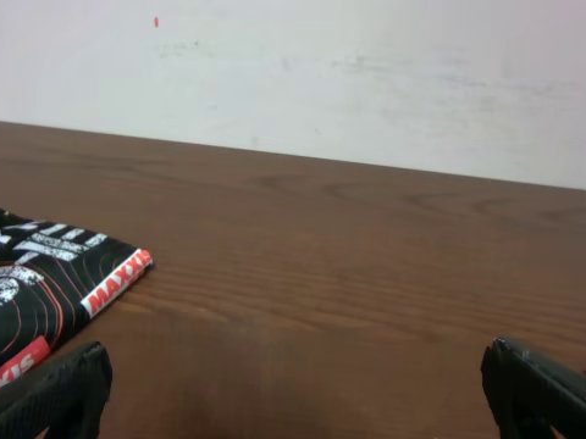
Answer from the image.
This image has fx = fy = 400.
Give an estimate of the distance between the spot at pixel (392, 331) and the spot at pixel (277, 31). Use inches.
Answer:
Estimated: 16.1 in.
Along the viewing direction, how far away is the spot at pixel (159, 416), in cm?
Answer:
The depth is 24.8 cm.
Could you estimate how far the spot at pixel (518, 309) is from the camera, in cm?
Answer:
That's 36.6 cm.
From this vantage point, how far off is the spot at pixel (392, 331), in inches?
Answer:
Close to 12.9 in.
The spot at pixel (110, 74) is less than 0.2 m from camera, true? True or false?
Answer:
false
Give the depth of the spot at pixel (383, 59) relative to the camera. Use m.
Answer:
Roughly 0.536 m from the viewpoint.
